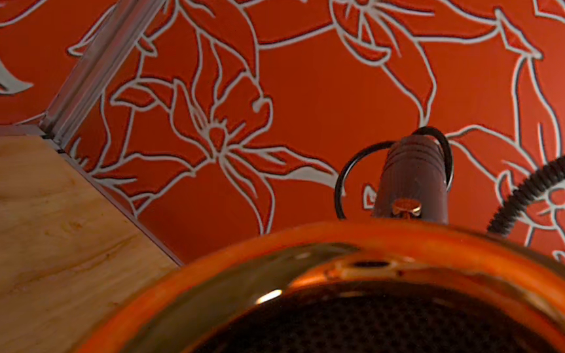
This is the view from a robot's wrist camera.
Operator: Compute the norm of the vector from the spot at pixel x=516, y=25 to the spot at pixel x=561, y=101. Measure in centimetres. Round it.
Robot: approximately 12 cm
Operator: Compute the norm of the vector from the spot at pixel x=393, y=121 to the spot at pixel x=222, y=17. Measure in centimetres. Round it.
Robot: approximately 30 cm
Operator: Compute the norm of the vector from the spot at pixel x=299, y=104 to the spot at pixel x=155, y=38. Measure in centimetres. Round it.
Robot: approximately 24 cm
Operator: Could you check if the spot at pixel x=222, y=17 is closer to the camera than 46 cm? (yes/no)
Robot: no
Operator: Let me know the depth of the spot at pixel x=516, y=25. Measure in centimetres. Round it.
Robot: approximately 60 cm
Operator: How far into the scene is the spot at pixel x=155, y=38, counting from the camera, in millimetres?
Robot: approximately 749 mm
